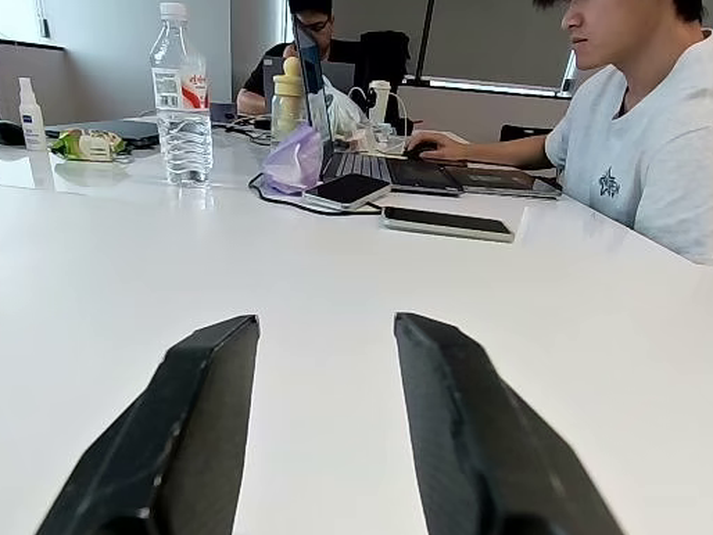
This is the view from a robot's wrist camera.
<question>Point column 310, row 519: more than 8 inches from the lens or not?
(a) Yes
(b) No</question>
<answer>(b)</answer>
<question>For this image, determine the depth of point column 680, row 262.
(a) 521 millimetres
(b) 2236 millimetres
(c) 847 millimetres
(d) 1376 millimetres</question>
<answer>(a)</answer>
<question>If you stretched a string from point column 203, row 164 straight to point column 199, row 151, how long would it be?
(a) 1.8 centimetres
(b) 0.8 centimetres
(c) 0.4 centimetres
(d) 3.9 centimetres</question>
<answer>(a)</answer>
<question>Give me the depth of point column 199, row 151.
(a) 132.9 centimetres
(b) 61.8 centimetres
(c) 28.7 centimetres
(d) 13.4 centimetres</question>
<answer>(b)</answer>
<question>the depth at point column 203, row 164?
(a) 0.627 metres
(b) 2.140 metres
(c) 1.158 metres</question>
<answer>(a)</answer>
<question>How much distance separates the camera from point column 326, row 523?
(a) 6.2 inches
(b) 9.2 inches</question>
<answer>(a)</answer>
